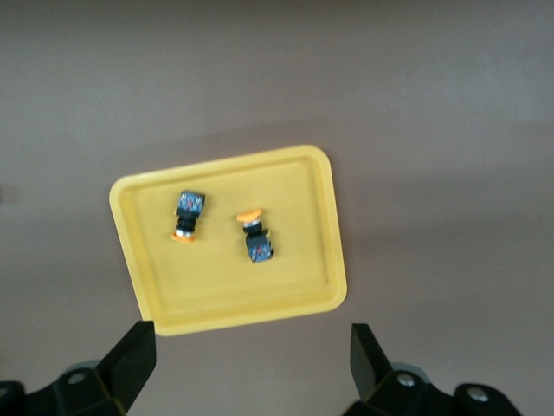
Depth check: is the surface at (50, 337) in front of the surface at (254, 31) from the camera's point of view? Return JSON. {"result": false}
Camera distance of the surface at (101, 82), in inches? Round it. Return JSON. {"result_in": 19}
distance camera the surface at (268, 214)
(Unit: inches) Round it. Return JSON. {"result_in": 21}
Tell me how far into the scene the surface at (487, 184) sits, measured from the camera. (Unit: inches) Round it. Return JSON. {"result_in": 21}
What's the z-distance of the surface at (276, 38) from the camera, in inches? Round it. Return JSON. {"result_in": 19}
